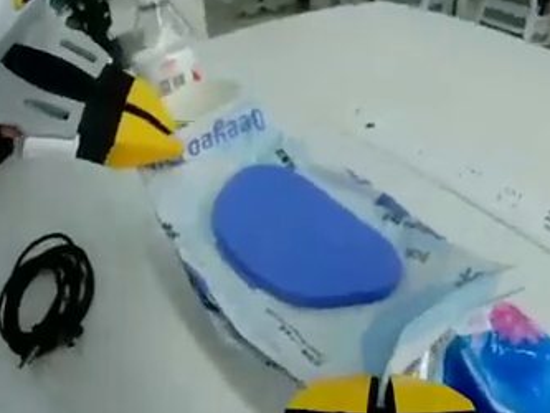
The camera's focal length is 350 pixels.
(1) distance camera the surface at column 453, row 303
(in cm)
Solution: Approx. 11.6 cm.
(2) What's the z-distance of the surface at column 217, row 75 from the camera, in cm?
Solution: Approx. 50.7 cm.
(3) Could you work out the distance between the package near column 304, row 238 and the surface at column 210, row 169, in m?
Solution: Approx. 0.081 m.
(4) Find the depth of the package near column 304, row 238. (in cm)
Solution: Approx. 16.9 cm.
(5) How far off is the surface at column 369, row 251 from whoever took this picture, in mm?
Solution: Approx. 162 mm.
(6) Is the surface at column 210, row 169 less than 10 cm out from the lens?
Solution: No.
